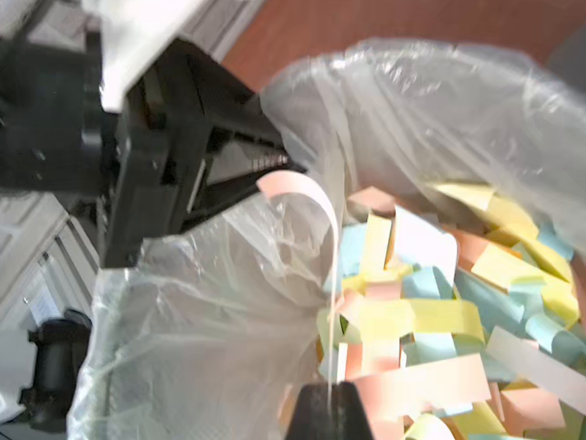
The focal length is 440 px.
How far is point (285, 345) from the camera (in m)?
0.286
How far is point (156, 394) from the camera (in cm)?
20.9
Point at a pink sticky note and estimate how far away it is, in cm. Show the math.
Location: (530, 405)
Endpoints: (504, 413), (560, 407)
Size in pixels = sqrt((560 - 504)^2 + (413 - 407)^2) = 56 px
True size ≈ 2.7 cm
Distance = focal length * true size / size in pixels = 440 * 2.7 / 56 = 21.2 cm
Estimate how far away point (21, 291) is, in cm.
74.7
